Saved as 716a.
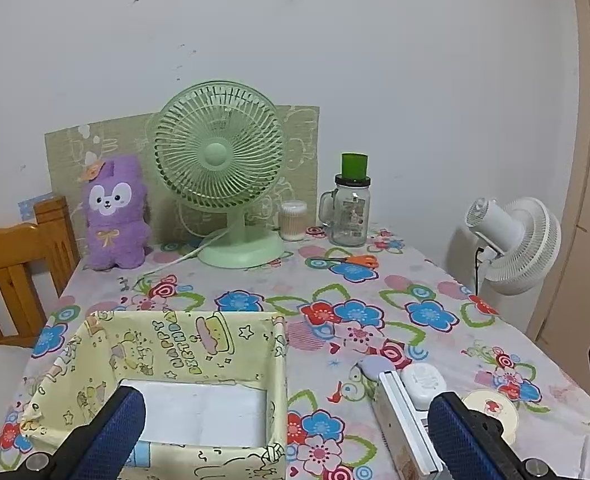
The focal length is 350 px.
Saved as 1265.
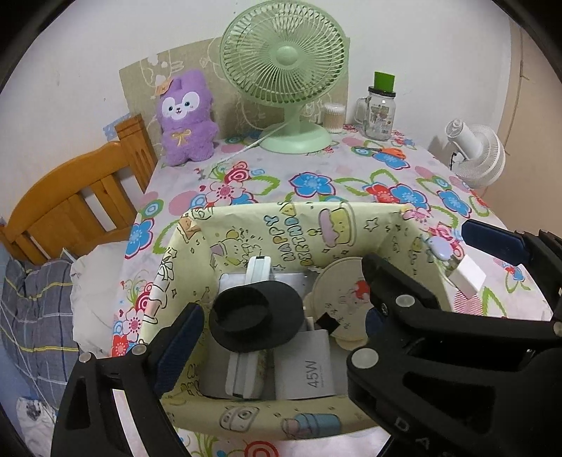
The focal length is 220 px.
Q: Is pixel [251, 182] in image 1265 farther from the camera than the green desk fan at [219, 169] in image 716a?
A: no
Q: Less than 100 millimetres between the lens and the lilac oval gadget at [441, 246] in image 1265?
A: no
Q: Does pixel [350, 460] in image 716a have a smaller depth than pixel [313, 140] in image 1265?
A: yes
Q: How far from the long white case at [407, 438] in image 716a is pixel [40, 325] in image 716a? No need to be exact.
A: 820 millimetres
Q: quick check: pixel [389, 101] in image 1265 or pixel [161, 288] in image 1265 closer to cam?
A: pixel [161, 288] in image 1265
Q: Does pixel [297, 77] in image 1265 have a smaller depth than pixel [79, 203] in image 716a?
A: yes
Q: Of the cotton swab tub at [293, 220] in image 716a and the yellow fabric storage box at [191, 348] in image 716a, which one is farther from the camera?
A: the cotton swab tub
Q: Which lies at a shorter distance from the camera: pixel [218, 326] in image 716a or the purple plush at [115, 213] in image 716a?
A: pixel [218, 326] in image 716a
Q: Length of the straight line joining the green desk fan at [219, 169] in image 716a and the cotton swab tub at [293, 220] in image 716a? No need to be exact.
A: 256 millimetres
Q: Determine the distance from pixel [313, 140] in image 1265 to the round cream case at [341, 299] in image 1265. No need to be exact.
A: 377 millimetres
